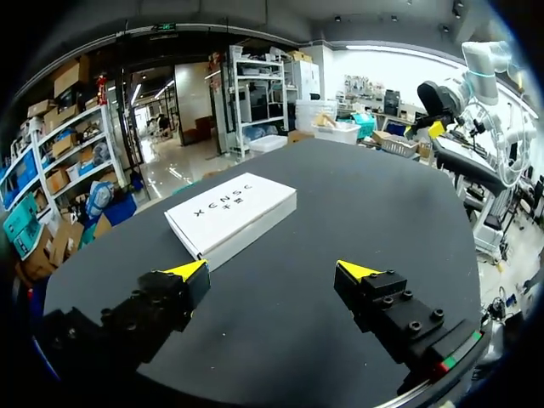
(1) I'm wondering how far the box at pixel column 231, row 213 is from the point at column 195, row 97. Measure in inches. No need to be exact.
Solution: Around 220 inches.
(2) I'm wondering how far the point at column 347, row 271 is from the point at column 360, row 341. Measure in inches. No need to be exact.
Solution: Around 5 inches.
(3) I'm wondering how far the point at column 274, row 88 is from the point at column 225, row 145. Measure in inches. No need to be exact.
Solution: Around 65 inches.
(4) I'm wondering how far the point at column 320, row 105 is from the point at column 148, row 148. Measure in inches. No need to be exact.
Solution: Around 222 inches.
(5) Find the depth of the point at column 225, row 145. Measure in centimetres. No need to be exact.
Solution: Around 327 centimetres.
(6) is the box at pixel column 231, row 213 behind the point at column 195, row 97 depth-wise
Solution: Nope.
